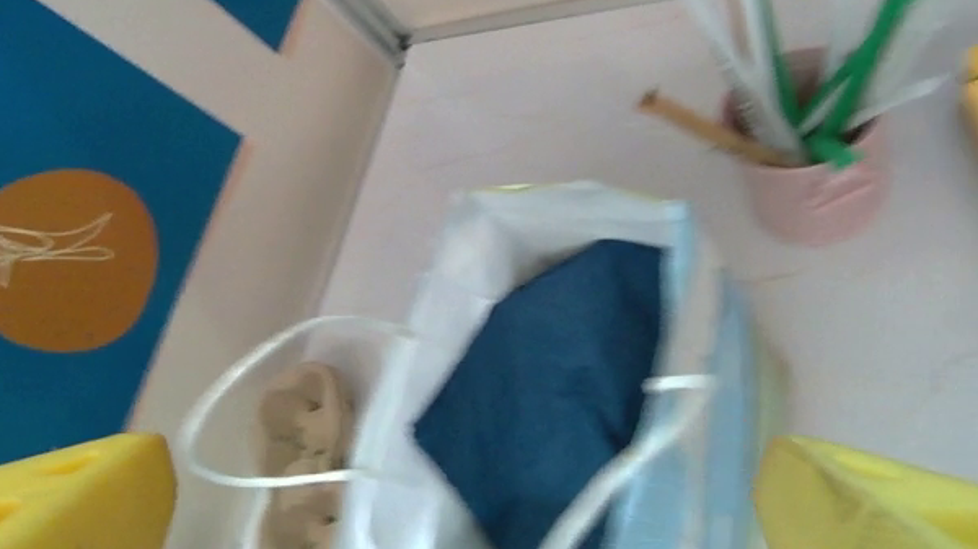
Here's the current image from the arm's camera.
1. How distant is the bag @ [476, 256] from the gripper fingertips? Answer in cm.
That's about 23.9 cm.
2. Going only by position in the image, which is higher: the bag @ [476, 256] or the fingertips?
The bag @ [476, 256] is higher in the image.
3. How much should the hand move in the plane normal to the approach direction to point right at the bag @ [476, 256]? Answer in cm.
It's 0.7 cm right and 8.4 cm down.
